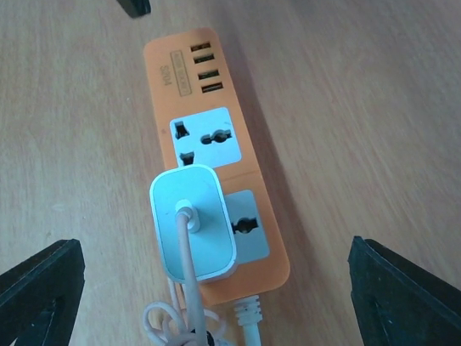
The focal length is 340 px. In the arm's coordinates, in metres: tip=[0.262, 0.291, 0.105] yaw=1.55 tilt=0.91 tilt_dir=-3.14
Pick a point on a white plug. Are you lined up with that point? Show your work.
White plug: at (188, 189)
Where the gripper would land, going straight down: (217, 266)
Error right in the picture ≈ -0.012 m
Error up in the picture ≈ 0.028 m
Picture right, in the arm's axes = (cos(yaw), sin(yaw)) = (cos(1.55), sin(1.55)) = (0.021, 1.000)
Picture up, in the arm's axes = (-sin(yaw), cos(yaw)) = (-1.000, 0.021)
Move = error right · picture right + error up · picture up = -0.012 · (0.021, 1.000) + 0.028 · (-1.000, 0.021) = (-0.028, -0.011) m
Goal = tip + move = (0.262, 0.291) + (-0.028, -0.011) = (0.234, 0.280) m
Length of the move = √((-0.028)² + (-0.011)²) = 0.030 m
Lined up (within 0.02 m)? 0.030 ≥ 0.02, so no
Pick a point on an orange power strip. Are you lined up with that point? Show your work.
Orange power strip: at (190, 80)
Where the gripper would land, going straight down: (217, 266)
Error right in the picture ≈ -0.018 m
Error up in the picture ≈ 0.108 m
Picture right, in the arm's axes = (cos(yaw), sin(yaw)) = (cos(1.55), sin(1.55)) = (0.021, 1.000)
Picture up, in the arm's axes = (-sin(yaw), cos(yaw)) = (-1.000, 0.021)
Move = error right · picture right + error up · picture up = -0.018 · (0.021, 1.000) + 0.108 · (-1.000, 0.021) = (-0.108, -0.016) m
Goal = tip + move = (0.262, 0.291) + (-0.108, -0.016) = (0.154, 0.275) m
Length of the move = √((-0.108)² + (-0.016)²) = 0.109 m
Lined up (within 0.02 m)? 0.109 ≥ 0.02, so no
